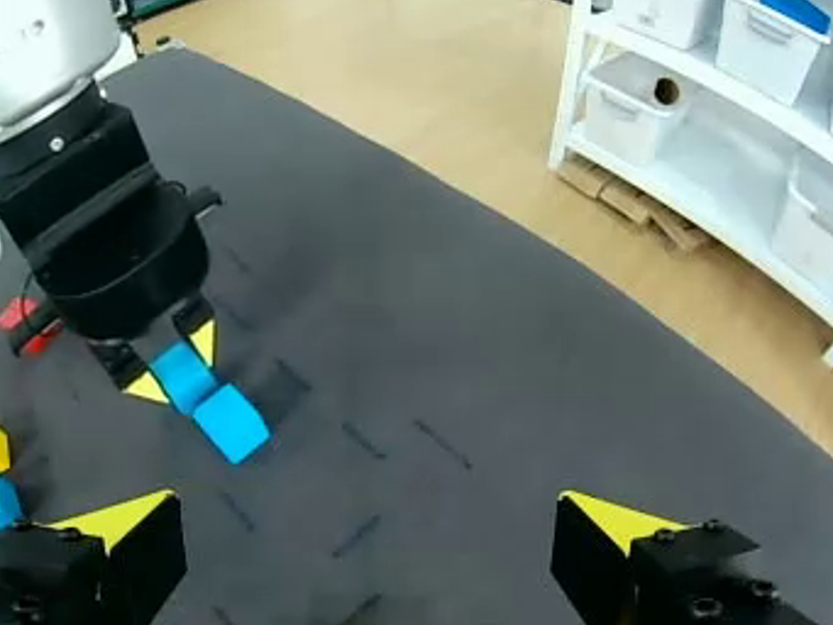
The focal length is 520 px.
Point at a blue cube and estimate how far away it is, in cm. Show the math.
Position in the image: (233, 423)
Opposite edges: (211, 398), (255, 451)
Size in pixels = sqrt((255 - 211)**2 + (451 - 398)**2) = 69 px
True size ~ 4.0 cm
Depth = focal length * true size / size in pixels = 520 * 4.0 / 69 = 30.1 cm
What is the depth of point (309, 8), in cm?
259.3
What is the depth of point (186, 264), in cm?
18.1
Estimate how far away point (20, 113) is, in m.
0.133
